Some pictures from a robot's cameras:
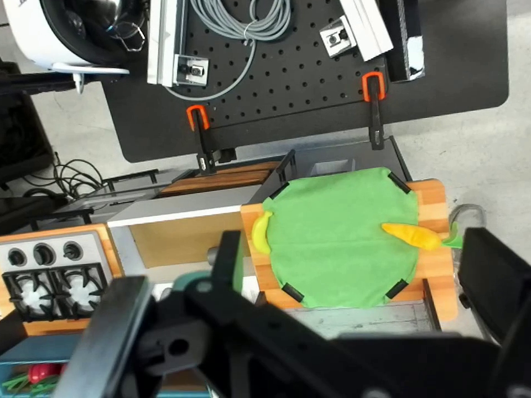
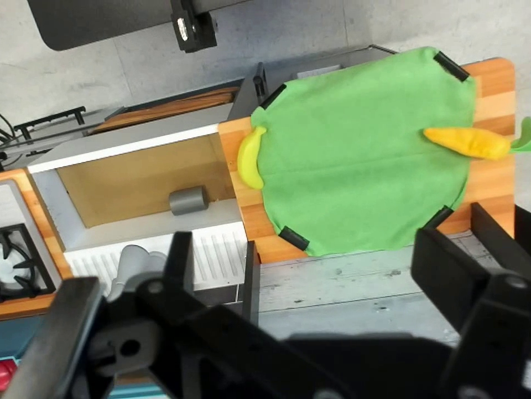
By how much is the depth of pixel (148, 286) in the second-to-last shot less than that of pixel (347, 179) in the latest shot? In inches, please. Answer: 19 inches
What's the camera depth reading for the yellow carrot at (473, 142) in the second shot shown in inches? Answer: 22 inches
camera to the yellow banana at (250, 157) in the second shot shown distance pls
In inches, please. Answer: 22 inches
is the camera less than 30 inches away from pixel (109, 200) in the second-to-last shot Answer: No
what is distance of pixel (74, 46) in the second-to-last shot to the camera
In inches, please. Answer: 22 inches
